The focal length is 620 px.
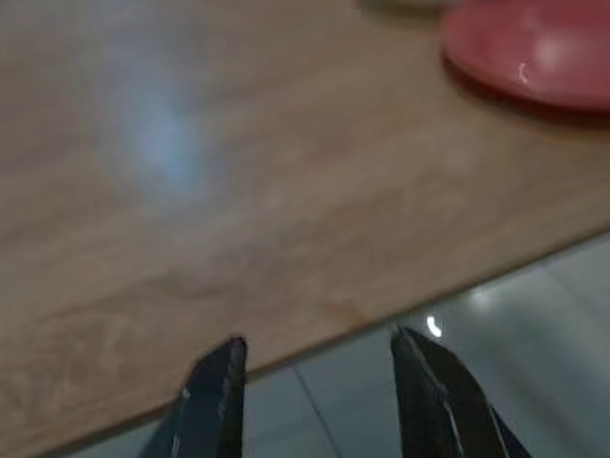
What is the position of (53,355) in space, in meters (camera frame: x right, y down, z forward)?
(-0.120, 0.061, 0.286)

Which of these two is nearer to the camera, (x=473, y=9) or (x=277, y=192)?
(x=277, y=192)

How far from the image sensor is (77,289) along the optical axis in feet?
1.045

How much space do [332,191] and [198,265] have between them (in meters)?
0.092

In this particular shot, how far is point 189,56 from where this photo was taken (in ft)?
1.773

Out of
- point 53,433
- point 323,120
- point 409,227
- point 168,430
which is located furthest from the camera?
point 323,120

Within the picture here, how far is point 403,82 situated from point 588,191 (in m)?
0.163

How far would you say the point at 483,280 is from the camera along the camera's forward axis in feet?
0.987

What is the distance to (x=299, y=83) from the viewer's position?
47.2cm

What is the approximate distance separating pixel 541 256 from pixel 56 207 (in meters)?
0.283

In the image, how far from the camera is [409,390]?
0.301ft

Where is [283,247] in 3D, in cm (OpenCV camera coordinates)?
(-1.2, 1.0, 33.2)

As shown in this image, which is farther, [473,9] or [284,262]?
[473,9]

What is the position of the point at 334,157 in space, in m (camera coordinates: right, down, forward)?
(0.018, -0.044, 0.391)

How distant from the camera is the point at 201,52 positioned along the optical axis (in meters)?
0.546

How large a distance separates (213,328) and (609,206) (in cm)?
21.1

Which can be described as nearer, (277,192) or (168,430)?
(168,430)

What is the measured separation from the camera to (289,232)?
0.340 metres

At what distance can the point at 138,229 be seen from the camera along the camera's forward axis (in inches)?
13.95

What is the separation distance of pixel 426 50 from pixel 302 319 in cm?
27.7

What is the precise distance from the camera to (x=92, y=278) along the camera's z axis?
0.324m

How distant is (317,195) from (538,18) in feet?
0.777

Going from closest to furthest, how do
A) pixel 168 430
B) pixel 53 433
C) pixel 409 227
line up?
pixel 168 430 < pixel 53 433 < pixel 409 227
